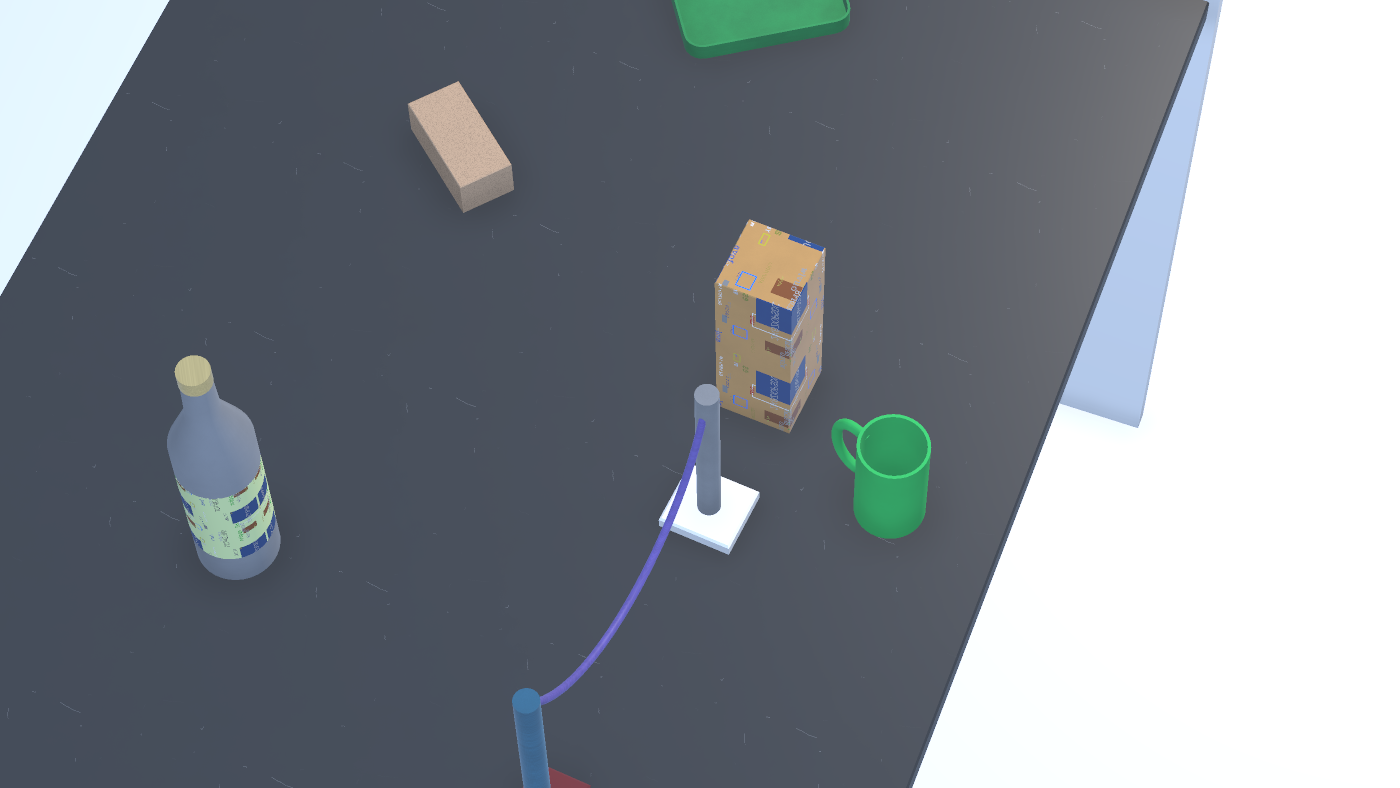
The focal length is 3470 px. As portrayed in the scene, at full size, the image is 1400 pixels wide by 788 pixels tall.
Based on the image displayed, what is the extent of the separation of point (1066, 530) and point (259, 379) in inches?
47.68

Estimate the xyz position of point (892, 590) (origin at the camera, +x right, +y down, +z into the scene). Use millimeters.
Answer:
(172, 176, 3107)

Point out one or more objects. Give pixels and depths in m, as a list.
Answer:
- box (769,325): 3.046 m
- bottle (221,478): 2.964 m

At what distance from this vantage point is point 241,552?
3079 millimetres

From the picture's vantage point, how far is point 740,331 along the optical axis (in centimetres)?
307.6

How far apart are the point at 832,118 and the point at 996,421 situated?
1.216ft

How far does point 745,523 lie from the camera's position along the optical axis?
3141mm

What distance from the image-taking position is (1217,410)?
4.164 metres

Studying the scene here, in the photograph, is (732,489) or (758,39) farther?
(758,39)

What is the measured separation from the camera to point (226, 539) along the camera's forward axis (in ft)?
10.022

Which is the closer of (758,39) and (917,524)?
(917,524)

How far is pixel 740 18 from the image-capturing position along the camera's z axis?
3.431m

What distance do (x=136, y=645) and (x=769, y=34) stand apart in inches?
34.15

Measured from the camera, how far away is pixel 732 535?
3.121m

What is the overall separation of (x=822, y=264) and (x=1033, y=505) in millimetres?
1109

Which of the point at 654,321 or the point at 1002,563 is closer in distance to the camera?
the point at 654,321

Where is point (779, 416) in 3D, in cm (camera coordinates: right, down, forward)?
(7.3, 2.1, 317.2)

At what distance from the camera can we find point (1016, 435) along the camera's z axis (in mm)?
3188
